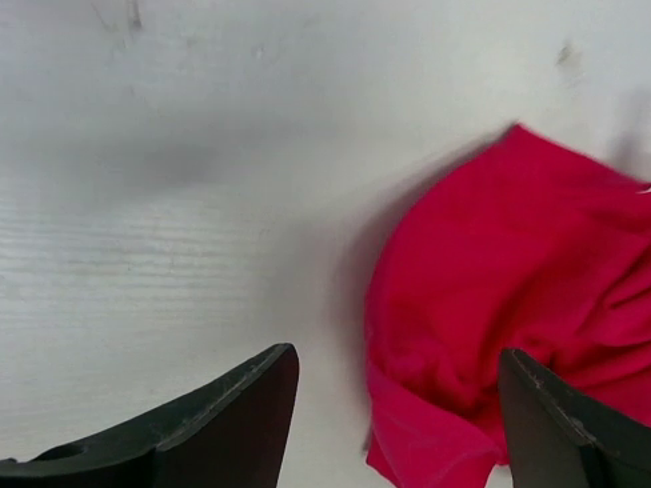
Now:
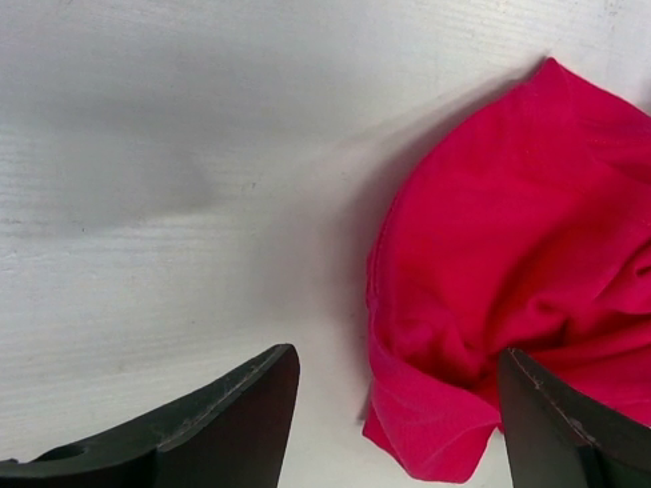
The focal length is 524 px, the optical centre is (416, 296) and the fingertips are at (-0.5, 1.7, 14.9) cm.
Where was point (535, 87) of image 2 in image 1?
[507, 147]
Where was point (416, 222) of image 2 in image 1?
[408, 263]
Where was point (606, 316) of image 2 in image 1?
[589, 349]
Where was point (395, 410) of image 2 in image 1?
[393, 432]
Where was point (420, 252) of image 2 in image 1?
[412, 290]
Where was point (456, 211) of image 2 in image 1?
[444, 253]
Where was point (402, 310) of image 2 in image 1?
[396, 338]
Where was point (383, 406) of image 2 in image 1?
[382, 428]
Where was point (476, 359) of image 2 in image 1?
[471, 392]
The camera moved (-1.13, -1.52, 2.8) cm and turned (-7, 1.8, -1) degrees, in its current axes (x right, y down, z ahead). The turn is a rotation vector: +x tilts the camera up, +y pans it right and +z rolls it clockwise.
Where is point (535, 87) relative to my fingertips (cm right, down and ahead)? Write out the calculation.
Same point in image 1: (507, 147)
Lens distortion: small
Without the rotation = (507, 147) rotated by (7, -1.8, 1) degrees = (497, 77)
Shift in x = 497 − 535 = -38 px
Pixels from centre = 497 − 416 = 81 px
Depth = (focal length × move right − pixels from centre × move ahead) / shift = (524 × (-1.13) − 81 × 2.8) / (-38) = (-592.12 − 226.8) / (-38) = -818.92 / (-38) = 21.6 cm
Right of the camera = (x − centre x) × depth / focal length = (535 − 416) × 21.6 / 524 = 4.9 cm
Down from the camera = (y − centre y) × depth / focal length = (87 − 296) × 21.6 / 524 = -8.6 cm
From the fingertips = (right, down, depth) − fingertips = (4.9, -8.6, 21.6) − (-0.5, 1.7, 14.9) = (5.4, -10.3, 6.7) cm
If I closed now, would that point be between the fingertips? no
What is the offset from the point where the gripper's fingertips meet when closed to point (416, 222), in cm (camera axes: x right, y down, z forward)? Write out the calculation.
Same point in image 1: (408, 263)
Lens distortion: small
Without the rotation = (408, 263) rotated by (7, -1.8, 1) degrees = (392, 198)
Shift in x = 392 − 416 = -24 px
Pixels from centre = 392 − 416 = -24 px
Depth = (focal length × move right − pixels from centre × move ahead) / shift = (524 × (-1.13) − (-24) × 2.8) / (-24) = (-592.12 − (-67.2)) / (-24) = -524.92 / (-24) = 21.9 cm
Right of the camera = (x − centre x) × depth / focal length = (416 − 416) × 21.9 / 524 = 0.0 cm
Down from the camera = (y − centre y) × depth / focal length = (222 − 296) × 21.9 / 524 = -3.1 cm
From the fingertips = (right, down, depth) − fingertips = (0.0, -3.1, 21.9) − (-0.5, 1.7, 14.9) = (0.5, -4.8, 7.0) cm
If I closed now, would that point be between the fingertips? no
